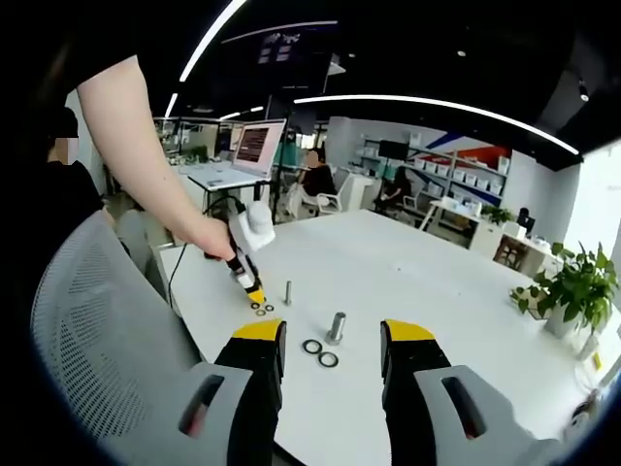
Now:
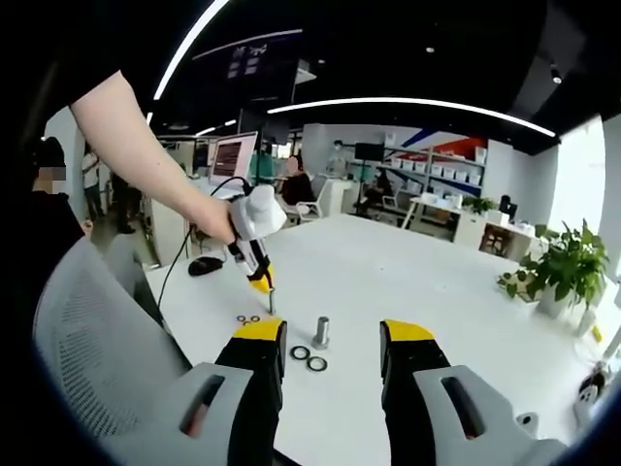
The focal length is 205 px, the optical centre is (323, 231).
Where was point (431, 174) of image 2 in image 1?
[453, 178]
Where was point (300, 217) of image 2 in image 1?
[319, 209]
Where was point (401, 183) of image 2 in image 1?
[422, 184]
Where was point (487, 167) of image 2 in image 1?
[509, 178]
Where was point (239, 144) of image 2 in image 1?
[266, 130]
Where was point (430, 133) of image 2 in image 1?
[455, 137]
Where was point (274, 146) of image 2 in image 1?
[298, 135]
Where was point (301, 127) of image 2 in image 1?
[327, 119]
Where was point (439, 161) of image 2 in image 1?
[461, 166]
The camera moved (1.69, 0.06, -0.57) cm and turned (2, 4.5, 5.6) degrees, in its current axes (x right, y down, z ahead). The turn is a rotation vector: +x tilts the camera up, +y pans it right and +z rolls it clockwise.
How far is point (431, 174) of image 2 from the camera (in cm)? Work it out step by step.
Same point in image 1: (453, 178)
Lens distortion: too large to triangulate
Depth ≈ 451.5 cm
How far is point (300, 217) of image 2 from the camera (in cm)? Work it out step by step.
Same point in image 1: (319, 209)
Lens distortion: small
With the camera's turn undone = (319, 209) rotated by (-2, -4.5, -5.6) degrees = (301, 217)
Parallax in x = 301 − 300 = 1 px, too small to triangulate
Depth ≈ 257.3 cm
